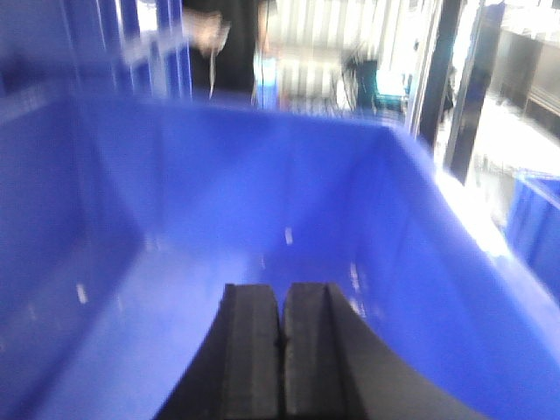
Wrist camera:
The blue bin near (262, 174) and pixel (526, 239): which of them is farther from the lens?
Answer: pixel (526, 239)
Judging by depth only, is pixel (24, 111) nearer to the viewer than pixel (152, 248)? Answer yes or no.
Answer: yes
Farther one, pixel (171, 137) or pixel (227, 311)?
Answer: pixel (171, 137)
